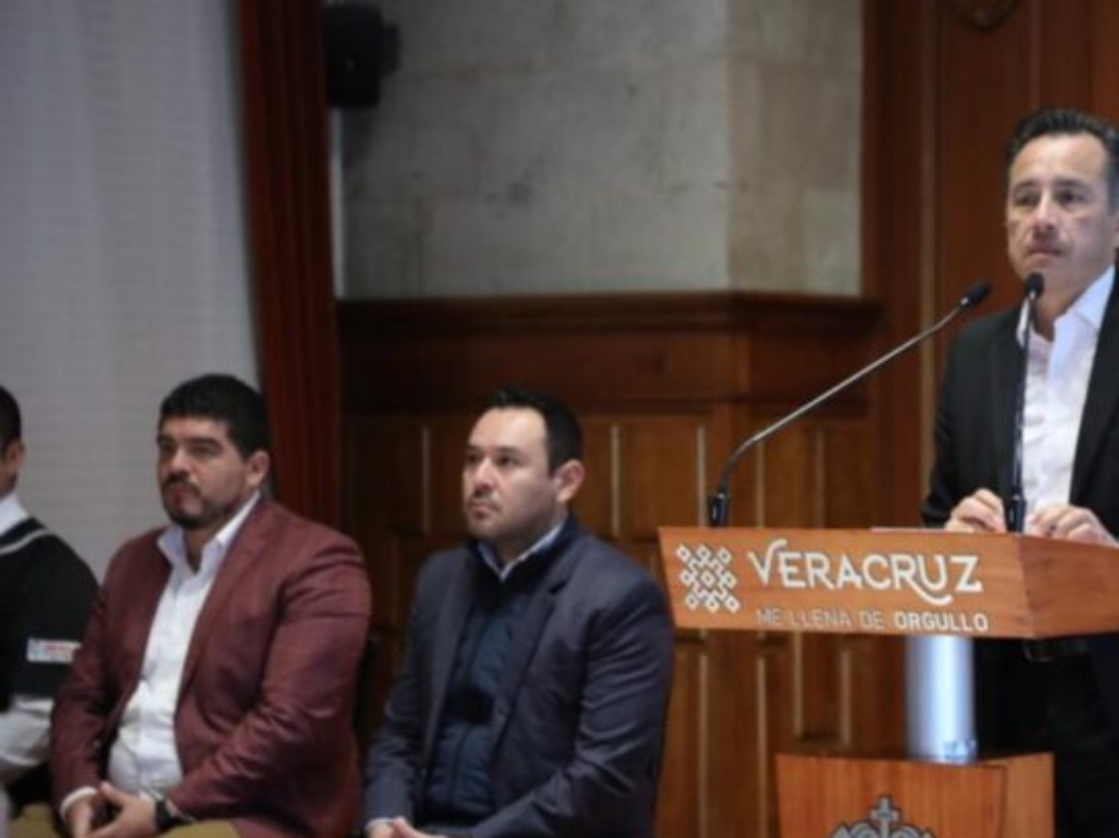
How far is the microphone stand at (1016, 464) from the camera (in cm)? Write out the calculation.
Edge pixels: (1034, 273), (1012, 532)
Physical size ≈ 31.3 cm
Size in pixels = √((1034 - 1012)² + (532 - 273)²) = 260 px
Focal length ≈ 4160 px
Distance from the camera = focal length × physical size / size in pixels = 4160 × 31.3 / 260 = 500.8 cm
